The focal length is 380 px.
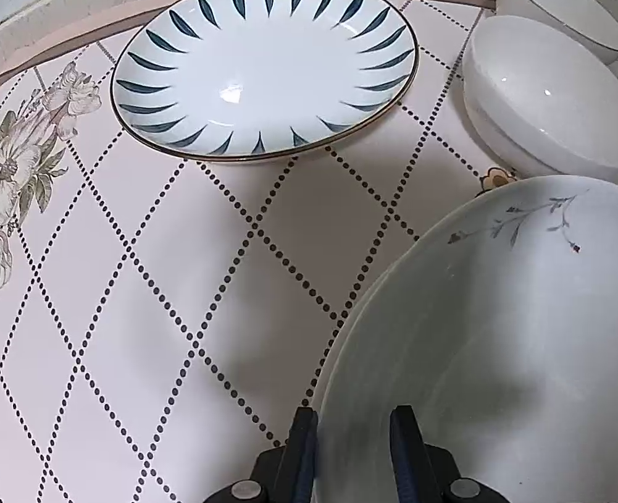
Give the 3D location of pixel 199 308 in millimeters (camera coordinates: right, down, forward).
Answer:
(-50, 24, 167)

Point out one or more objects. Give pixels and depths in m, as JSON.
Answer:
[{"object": "plain white round bowl", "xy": [553, 96], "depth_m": 0.158}, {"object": "thin grey twig drawing", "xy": [515, 222], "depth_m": 0.112}]

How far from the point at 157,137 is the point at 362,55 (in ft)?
0.439

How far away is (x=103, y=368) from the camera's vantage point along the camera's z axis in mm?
158

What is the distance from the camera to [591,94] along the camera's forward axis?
15.9cm

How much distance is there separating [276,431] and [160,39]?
24.4cm

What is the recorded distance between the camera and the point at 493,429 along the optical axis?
0.408 ft

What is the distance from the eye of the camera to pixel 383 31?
21.5 centimetres

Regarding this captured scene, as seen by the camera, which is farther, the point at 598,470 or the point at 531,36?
the point at 531,36

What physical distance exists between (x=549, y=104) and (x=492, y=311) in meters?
0.119

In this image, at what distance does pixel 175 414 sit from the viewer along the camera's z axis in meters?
0.151

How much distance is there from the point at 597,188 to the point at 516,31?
0.128 m

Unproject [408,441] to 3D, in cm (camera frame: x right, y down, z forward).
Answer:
(2.5, 4.8, 8.6)

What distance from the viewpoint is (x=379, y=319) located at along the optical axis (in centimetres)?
10.7

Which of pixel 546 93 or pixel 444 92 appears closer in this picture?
pixel 546 93

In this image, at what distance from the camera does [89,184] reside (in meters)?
0.193

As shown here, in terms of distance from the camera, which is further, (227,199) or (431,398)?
(227,199)

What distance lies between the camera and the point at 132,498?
0.449 feet
